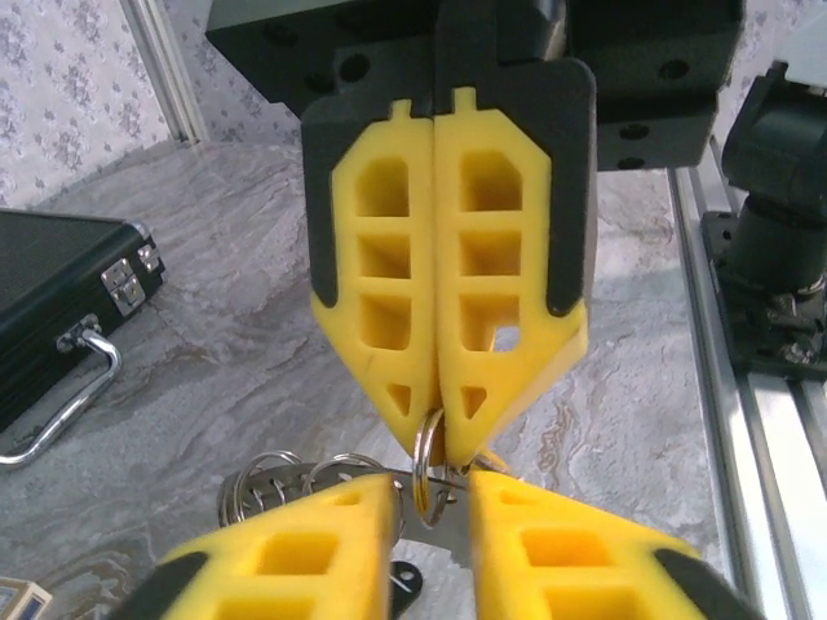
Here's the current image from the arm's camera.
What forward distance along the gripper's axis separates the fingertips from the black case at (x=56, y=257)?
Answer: 11.2 in
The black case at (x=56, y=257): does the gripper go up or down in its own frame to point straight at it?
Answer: down
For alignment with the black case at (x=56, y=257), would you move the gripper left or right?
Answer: left
